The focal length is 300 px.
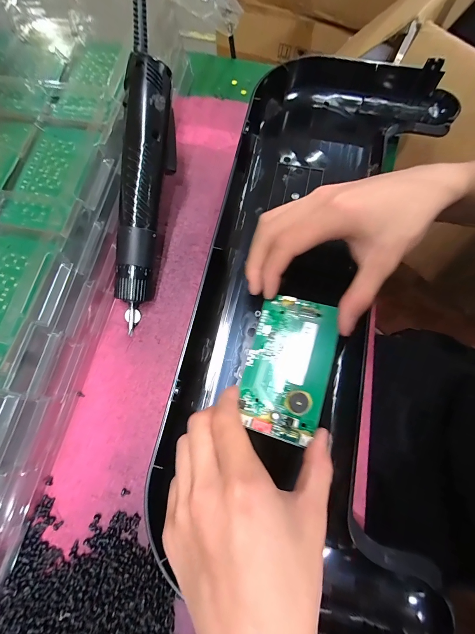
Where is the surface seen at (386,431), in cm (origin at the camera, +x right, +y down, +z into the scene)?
(18.5, 14.4, 37.8)

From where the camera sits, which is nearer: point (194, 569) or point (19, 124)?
point (194, 569)

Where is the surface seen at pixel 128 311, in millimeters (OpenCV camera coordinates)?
(-103, -4, 272)

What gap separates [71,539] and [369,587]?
0.716ft

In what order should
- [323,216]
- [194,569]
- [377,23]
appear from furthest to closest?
[377,23]
[323,216]
[194,569]

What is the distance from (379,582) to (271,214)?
276mm

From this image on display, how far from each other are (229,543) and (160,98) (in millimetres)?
311

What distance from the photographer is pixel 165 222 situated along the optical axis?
0.31m

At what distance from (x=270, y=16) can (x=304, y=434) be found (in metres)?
1.09

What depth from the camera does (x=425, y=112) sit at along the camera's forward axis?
34.3cm

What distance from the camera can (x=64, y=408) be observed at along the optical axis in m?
0.24

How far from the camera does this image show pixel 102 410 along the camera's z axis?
0.807 feet

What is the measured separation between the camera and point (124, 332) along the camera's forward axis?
0.888 ft

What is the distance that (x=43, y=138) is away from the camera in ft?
0.89

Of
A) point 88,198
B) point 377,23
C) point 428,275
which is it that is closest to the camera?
point 88,198

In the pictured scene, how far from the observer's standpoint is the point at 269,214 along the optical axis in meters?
0.24

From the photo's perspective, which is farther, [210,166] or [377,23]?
[377,23]

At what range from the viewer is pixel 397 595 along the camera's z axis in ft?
0.66

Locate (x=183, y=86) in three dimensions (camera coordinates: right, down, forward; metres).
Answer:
(-0.068, -0.281, 0.371)

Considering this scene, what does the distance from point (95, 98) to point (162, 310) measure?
0.689 ft

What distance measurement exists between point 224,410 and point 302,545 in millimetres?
80

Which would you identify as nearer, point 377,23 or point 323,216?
point 323,216

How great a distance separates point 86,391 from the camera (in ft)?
0.82
